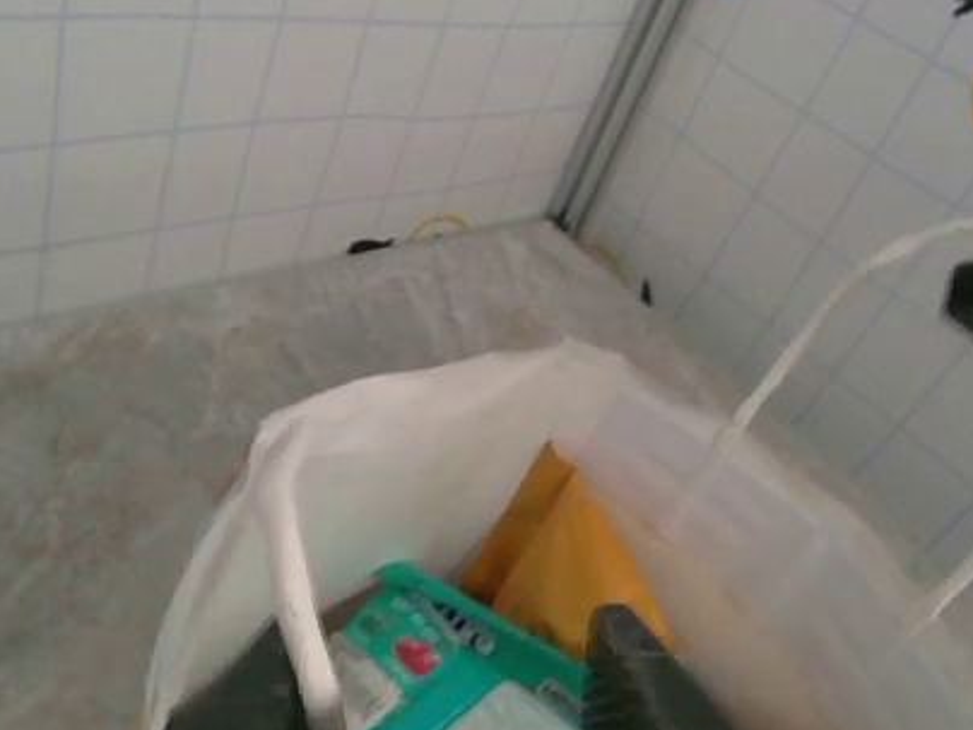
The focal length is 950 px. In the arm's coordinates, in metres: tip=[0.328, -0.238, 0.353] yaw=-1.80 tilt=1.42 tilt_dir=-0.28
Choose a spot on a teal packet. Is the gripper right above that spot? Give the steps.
Teal packet: pixel (480, 711)
Where the gripper would land: below the image
Offset right in the image ≈ 0.062 m
Offset up in the image ≈ 0.102 m
Image right, in the arm's axes = (cos(yaw), sin(yaw)) = (cos(-1.80), sin(-1.80)) = (-0.227, -0.974)
Image up, in the arm's axes = (-sin(yaw), cos(yaw)) = (0.974, -0.227)
Move = offset right * image right + offset up * image up = 0.062 * (-0.227, -0.974) + 0.102 * (0.974, -0.227) = (0.085, -0.084) m
Goal = tip + move = (0.328, -0.238) + (0.085, -0.084) = (0.413, -0.322) m
Distance to move = sqrt(0.085^2 + (-0.084)^2) = 0.120 m
Lined up (within 0.02 m)? 0.120 >= 0.02, so no
